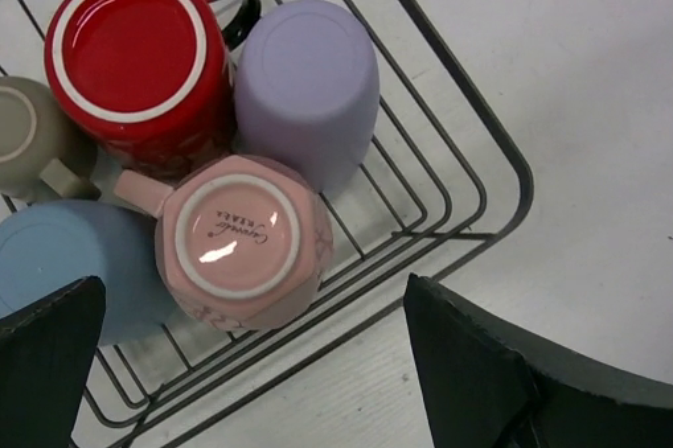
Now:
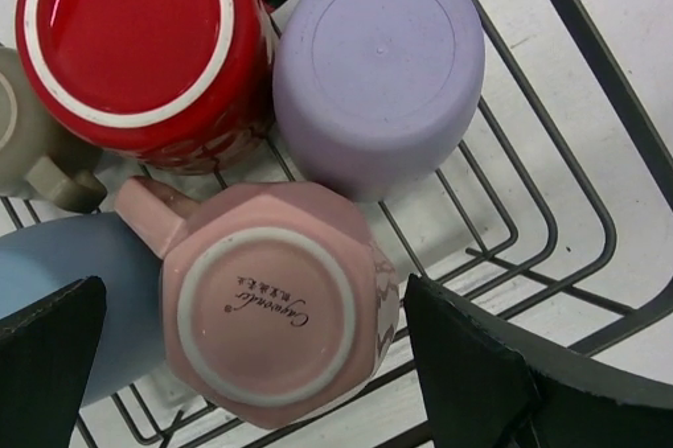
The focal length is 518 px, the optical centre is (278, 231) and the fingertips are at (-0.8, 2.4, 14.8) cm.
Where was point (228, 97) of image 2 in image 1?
[202, 103]
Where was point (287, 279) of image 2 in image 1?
[251, 211]
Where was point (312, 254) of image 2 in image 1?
[268, 191]
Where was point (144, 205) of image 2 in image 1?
[141, 182]
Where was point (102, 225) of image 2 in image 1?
[106, 207]
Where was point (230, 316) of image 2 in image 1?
[212, 240]
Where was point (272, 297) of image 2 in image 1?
[241, 224]
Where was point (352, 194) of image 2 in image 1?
[297, 168]
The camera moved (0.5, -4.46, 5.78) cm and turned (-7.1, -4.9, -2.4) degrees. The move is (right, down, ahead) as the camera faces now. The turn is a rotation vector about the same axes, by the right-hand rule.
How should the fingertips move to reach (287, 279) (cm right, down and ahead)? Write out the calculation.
Match in image 1: (251, 211)
Lens distortion: small
Corrected for the turn = (251, 211) rotated by (7.1, 4.9, 2.4) degrees = (298, 146)
Disparity in y = 146 - 279 = -133 px
Pixels from centre = 146 - 231 = -85 px
Depth = (focal length · move down - pixels from centre · move ahead) / disparity = (518 · (-4.46) - (-85) · 5.78) / (-133) = (-2310.28 - (-491.3)) / (-133) = -1818.98 / (-133) = 13.7 cm
Right of the camera = (x - centre x) · depth / focal length = (287 - 278) · 13.7 / 518 = 0.2 cm
Down from the camera = (y - centre y) · depth / focal length = (279 - 231) · 13.7 / 518 = 1.3 cm
From the fingertips = (right, down, depth) - fingertips = (0.2, 1.3, 13.7) - (-0.8, 2.4, 14.8) = (1.0, -1.1, -1.1) cm
If I closed now, would that point be between the fingertips? maybe
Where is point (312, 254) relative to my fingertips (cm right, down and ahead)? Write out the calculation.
Match in image 1: (268, 191)
Lens distortion: small
Corrected for the turn = (268, 191) rotated by (7.1, 4.9, 2.4) degrees = (316, 126)
Disparity in y = 126 - 254 = -128 px
Pixels from centre = 126 - 231 = -105 px
Depth = (focal length · move down - pixels from centre · move ahead) / disparity = (518 · (-4.46) - (-105) · 5.78) / (-128) = (-2310.28 - (-606.9)) / (-128) = -1703.38 / (-128) = 13.3 cm
Right of the camera = (x - centre x) · depth / focal length = (312 - 278) · 13.3 / 518 = 0.9 cm
Down from the camera = (y - centre y) · depth / focal length = (254 - 231) · 13.3 / 518 = 0.6 cm
From the fingertips = (right, down, depth) - fingertips = (0.9, 0.6, 13.3) - (-0.8, 2.4, 14.8) = (1.7, -1.8, -1.5) cm
If I closed now, would that point be between the fingertips? no
